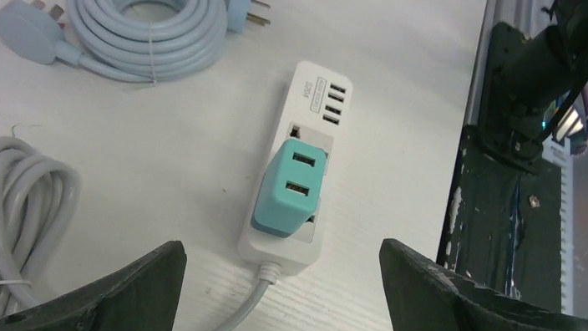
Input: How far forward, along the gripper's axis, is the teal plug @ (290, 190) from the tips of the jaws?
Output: 3.9 centimeters
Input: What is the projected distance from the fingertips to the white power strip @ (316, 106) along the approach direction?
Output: 14.3 centimeters
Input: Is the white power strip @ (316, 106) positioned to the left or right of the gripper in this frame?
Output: right
